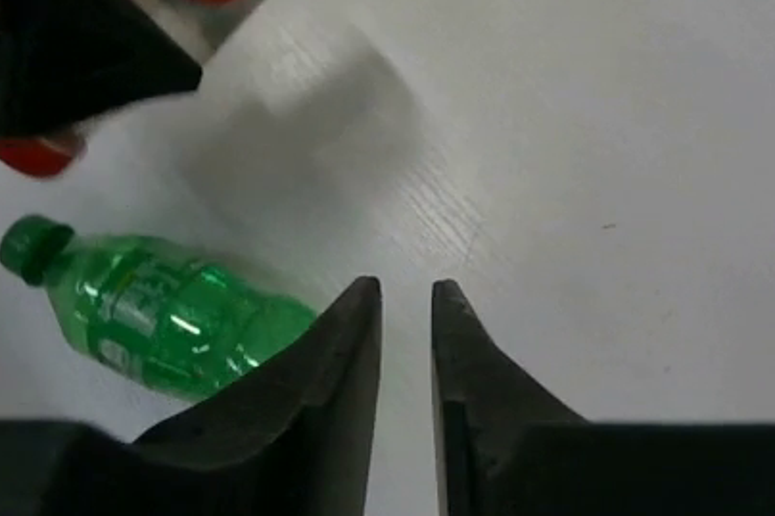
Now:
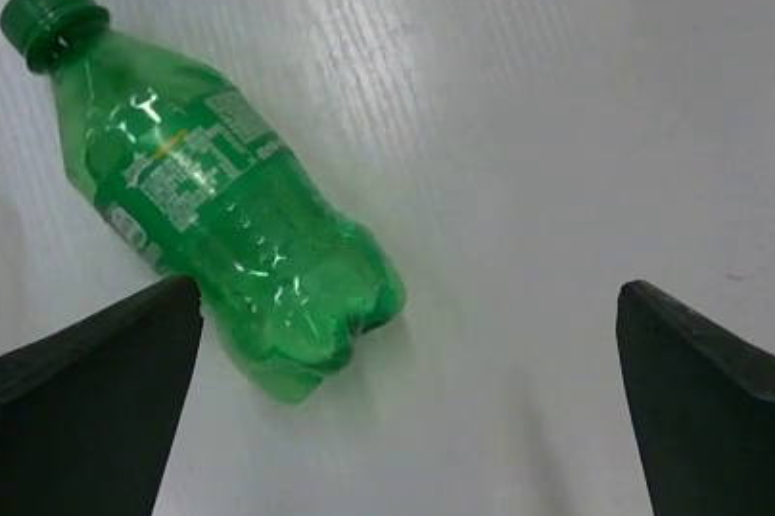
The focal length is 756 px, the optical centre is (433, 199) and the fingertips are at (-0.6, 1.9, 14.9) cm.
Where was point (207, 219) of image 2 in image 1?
[162, 323]
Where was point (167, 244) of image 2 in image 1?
[143, 351]
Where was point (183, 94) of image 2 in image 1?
[124, 248]
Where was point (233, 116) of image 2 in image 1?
[166, 251]
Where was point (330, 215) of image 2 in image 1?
[255, 294]
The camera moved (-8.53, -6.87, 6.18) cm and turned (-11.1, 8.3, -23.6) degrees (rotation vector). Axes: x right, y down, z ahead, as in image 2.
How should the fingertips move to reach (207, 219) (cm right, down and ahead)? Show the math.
Match in image 1: (162, 323)
Lens distortion: small
With the camera's turn undone = (162, 323) rotated by (11.1, -8.3, 23.6) degrees = (34, 32)
Parallax in y = 32 - 219 = -187 px
Pixels from centre = 32 - 199 = -167 px
Depth = (focal length * move down - pixels from centre * move ahead) / parallax = (756 * (-6.87) - (-167) * 6.18) / (-187) = (-5193.72 - (-1032.06)) / (-187) = -4161.66 / (-187) = 22.3 cm
Right of the camera = (x - centre x) * depth / focal length = (207 - 433) * 22.3 / 756 = -6.7 cm
Down from the camera = (y - centre y) * depth / focal length = (219 - 199) * 22.3 / 756 = 0.6 cm
From the fingertips = (right, down, depth) - fingertips = (-6.7, 0.6, 22.3) - (-0.6, 1.9, 14.9) = (-6.1, -1.3, 7.4) cm
Between the fingers? no
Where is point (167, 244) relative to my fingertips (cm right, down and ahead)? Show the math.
Match in image 1: (143, 351)
Lens distortion: small
With the camera's turn undone = (143, 351) rotated by (11.1, -8.3, 23.6) degrees = (4, 52)
Parallax in y = 52 - 244 = -192 px
Pixels from centre = 52 - 199 = -147 px
Depth = (focal length * move down - pixels from centre * move ahead) / parallax = (756 * (-6.87) - (-147) * 6.18) / (-192) = (-5193.72 - (-908.46)) / (-192) = -4285.26 / (-192) = 22.3 cm
Right of the camera = (x - centre x) * depth / focal length = (167 - 433) * 22.3 / 756 = -7.8 cm
Down from the camera = (y - centre y) * depth / focal length = (244 - 199) * 22.3 / 756 = 1.3 cm
From the fingertips = (right, down, depth) - fingertips = (-7.8, 1.3, 22.3) - (-0.6, 1.9, 14.9) = (-7.2, -0.6, 7.4) cm
Between the fingers? no
